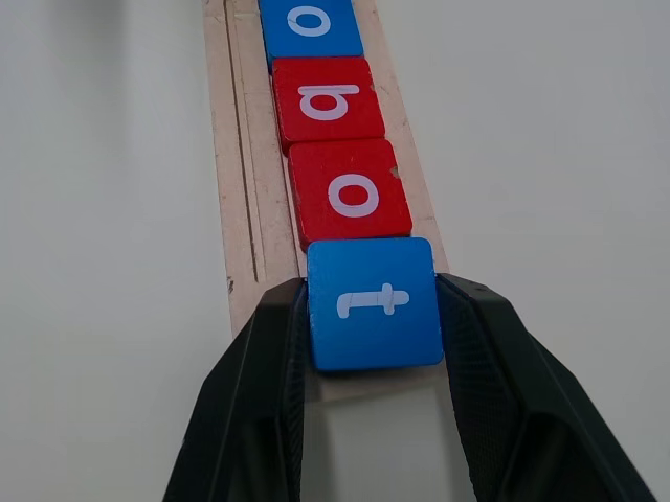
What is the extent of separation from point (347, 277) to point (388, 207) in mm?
32

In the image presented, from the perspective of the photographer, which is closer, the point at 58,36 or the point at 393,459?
the point at 393,459

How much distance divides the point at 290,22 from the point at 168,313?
9.8cm

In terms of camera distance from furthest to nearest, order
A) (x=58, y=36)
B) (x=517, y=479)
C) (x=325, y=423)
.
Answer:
(x=58, y=36) → (x=325, y=423) → (x=517, y=479)

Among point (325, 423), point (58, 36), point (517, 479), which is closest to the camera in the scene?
point (517, 479)

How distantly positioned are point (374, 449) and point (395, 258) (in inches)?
1.97

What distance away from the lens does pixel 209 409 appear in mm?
61

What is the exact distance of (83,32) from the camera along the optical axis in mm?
132

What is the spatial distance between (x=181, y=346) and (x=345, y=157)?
6.9cm

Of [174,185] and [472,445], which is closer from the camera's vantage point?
[472,445]

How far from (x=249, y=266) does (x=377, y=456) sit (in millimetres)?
59

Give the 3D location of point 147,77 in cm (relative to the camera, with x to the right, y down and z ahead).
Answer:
(-5.8, -5.5, 13.0)

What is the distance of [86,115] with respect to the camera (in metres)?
0.123

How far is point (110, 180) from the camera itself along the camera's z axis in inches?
4.65

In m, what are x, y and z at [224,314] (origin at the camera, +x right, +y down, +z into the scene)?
(-0.028, 0.017, 0.111)

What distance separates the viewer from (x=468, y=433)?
0.261ft

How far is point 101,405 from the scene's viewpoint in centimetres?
10.0

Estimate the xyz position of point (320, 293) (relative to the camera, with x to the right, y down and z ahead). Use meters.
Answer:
(-0.002, 0.009, 0.092)

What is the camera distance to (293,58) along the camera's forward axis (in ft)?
0.421

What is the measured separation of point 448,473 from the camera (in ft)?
0.347

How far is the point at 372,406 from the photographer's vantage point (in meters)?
0.108

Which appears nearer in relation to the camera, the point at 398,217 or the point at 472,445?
the point at 472,445
